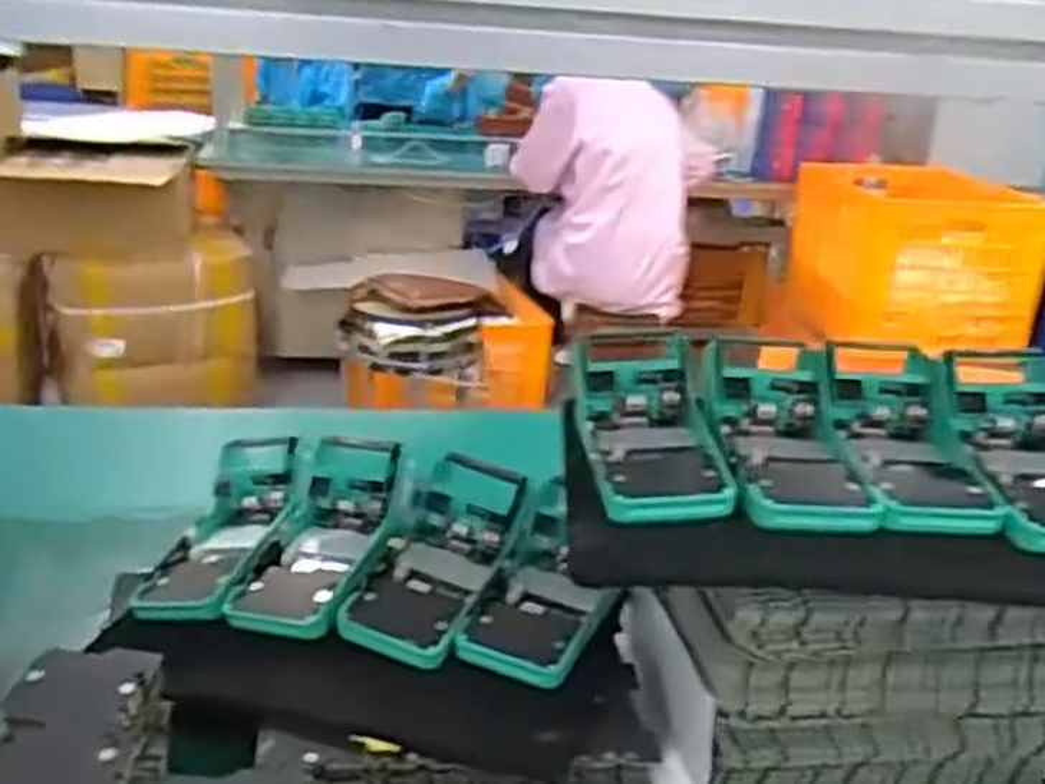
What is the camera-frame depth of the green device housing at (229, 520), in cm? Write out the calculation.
Edge pixels: (283, 436), (167, 620)
Actual span parallel to the image plane ~ 16.3 cm
Span in the image = sqrt((283 - 167)**2 + (620 - 436)**2) = 218 px
Focal length ~ 1020 px
Distance from the camera = focal length * actual span / span in the image = 1020 * 16.3 / 218 = 76.3 cm
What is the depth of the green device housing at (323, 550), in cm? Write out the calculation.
Edge pixels: (383, 440), (269, 634)
Actual span parallel to the image plane ~ 16.3 cm
Span in the image = sqrt((383 - 269)**2 + (634 - 440)**2) = 225 px
Distance from the camera = focal length * actual span / span in the image = 1020 * 16.3 / 225 = 73.9 cm
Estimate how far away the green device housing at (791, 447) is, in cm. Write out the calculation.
Edge pixels: (746, 339), (821, 533)
Actual span parallel to the image plane ~ 13.0 cm
Span in the image = sqrt((821 - 746)**2 + (533 - 339)**2) = 208 px
Distance from the camera = focal length * actual span / span in the image = 1020 * 13.0 / 208 = 63.8 cm
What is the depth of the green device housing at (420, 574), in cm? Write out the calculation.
Edge pixels: (495, 465), (380, 655)
Actual span parallel to the image plane ~ 15.6 cm
Span in the image = sqrt((495 - 380)**2 + (655 - 465)**2) = 222 px
Distance from the camera = focal length * actual span / span in the image = 1020 * 15.6 / 222 = 71.7 cm
